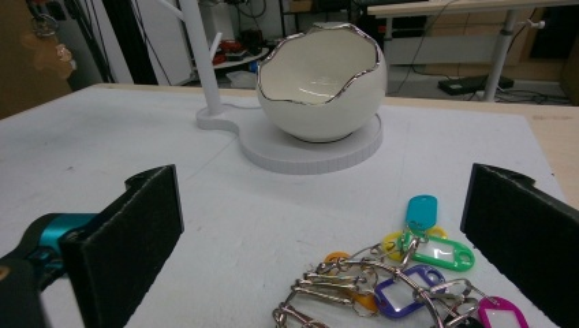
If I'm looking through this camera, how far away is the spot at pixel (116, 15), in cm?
125.1 centimetres
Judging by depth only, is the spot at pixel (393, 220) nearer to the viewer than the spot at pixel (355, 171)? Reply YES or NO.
YES
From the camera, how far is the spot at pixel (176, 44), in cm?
235.0 centimetres
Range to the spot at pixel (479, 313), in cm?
15.9 centimetres
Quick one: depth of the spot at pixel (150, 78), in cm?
143.1 centimetres
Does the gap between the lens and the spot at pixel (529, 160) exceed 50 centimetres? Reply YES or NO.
NO
